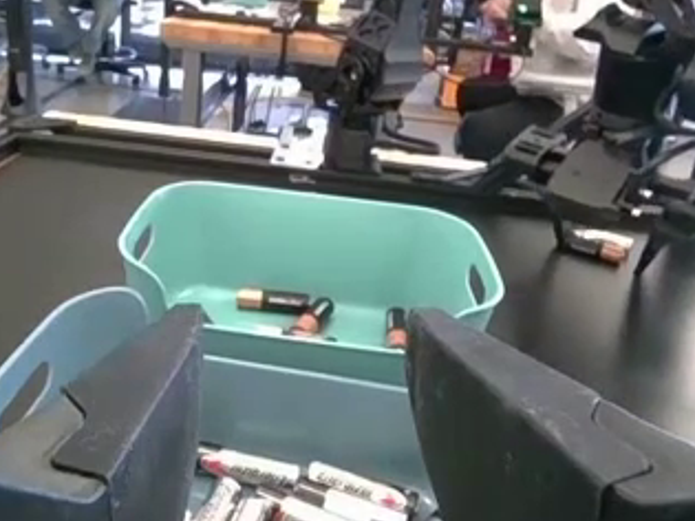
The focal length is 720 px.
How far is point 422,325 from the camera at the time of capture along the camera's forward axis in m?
0.101

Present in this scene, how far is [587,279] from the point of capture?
680 mm

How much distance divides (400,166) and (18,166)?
17.34 inches

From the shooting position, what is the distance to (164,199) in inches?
18.46

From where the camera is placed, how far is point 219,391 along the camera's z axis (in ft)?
1.148

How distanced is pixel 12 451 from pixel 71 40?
378.4 centimetres

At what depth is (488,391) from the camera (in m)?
0.082

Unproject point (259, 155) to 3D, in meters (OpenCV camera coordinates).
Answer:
(-0.110, -0.129, 0.870)

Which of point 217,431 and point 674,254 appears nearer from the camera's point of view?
point 217,431

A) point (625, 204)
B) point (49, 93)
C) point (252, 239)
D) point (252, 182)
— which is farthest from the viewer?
point (49, 93)

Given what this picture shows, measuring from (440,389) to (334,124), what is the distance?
0.690 m

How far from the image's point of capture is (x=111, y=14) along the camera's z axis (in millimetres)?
3337

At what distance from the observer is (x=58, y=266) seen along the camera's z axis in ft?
1.799

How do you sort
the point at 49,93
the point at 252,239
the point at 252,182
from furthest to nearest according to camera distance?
1. the point at 49,93
2. the point at 252,182
3. the point at 252,239

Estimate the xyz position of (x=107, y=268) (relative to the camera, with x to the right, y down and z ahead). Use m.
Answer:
(-0.194, 0.006, 0.557)

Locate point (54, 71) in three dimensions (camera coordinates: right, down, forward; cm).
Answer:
(-151.2, -97.4, 346.8)

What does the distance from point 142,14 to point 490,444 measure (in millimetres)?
3791

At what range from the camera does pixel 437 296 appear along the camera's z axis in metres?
0.498

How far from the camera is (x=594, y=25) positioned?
1.803 ft

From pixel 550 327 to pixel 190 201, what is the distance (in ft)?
0.962

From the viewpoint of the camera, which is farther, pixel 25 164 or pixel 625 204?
pixel 25 164

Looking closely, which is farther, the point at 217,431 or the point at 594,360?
the point at 594,360

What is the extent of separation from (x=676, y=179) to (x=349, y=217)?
28.5cm
